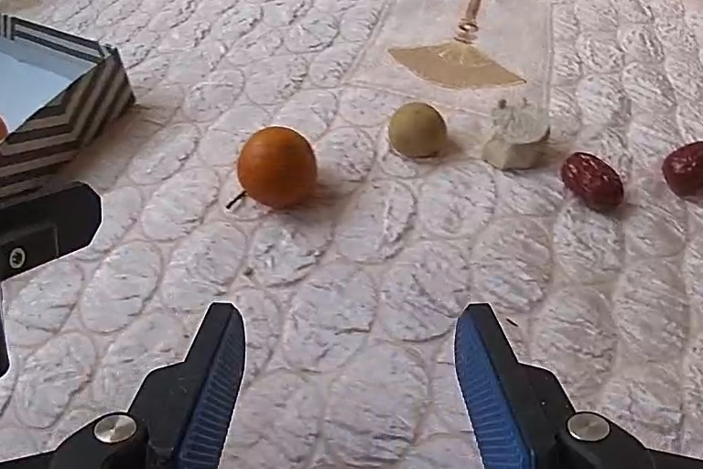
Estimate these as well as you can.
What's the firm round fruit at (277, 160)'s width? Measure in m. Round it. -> 0.03
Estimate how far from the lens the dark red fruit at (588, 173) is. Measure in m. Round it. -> 0.21
